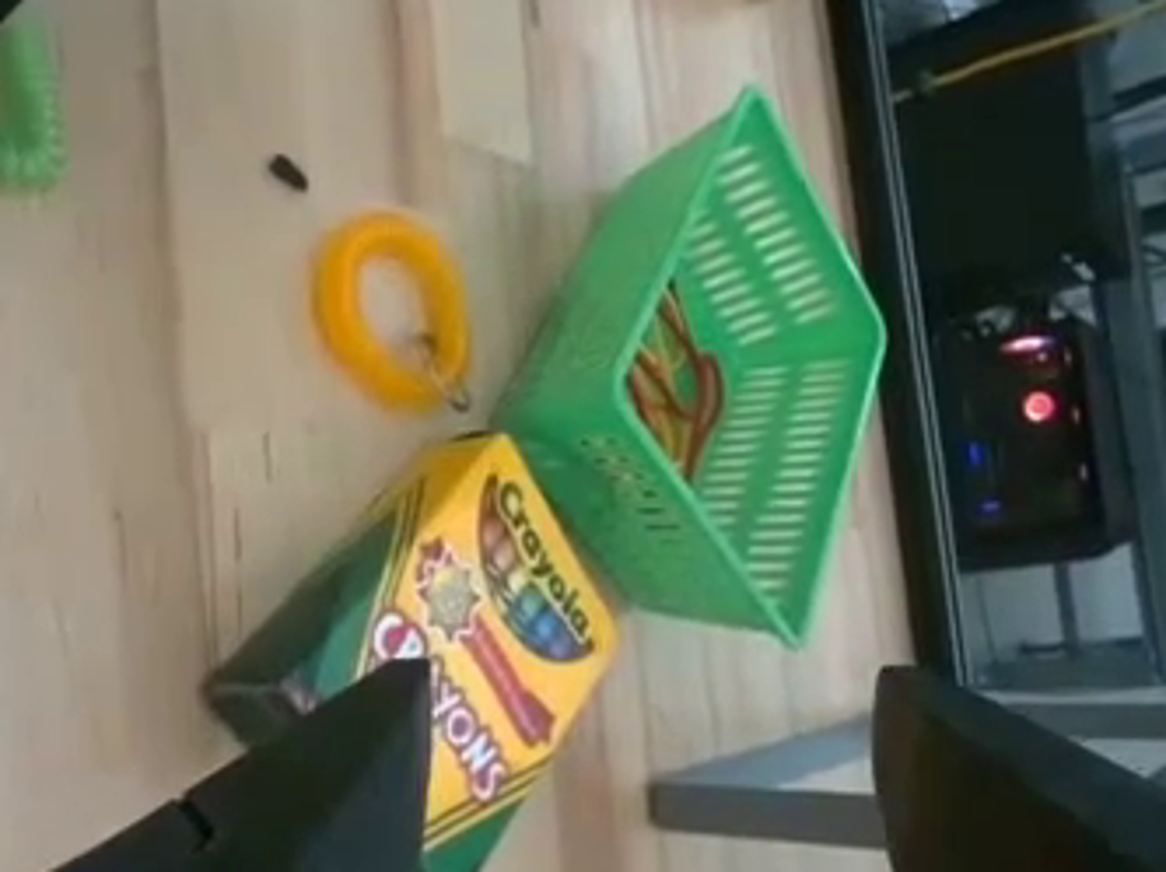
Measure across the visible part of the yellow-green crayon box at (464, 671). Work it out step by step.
Actual size ≈ 7.5 cm
Edge pixels: (335, 551), (551, 751)
Size in pixels = √((551 − 335)² + (751 − 551)²) = 294 px
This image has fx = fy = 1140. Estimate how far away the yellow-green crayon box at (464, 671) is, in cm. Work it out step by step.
Distance = focal length × actual size / size in pixels = 1140 × 7.5 / 294 = 29.1 cm
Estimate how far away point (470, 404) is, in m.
0.328
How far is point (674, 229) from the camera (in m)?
0.324
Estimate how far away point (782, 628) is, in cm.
33.3
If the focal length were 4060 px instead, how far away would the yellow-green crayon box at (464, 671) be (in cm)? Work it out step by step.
Distance = focal length × actual size / size in pixels = 4060 × 7.5 / 294 = 103.6 cm
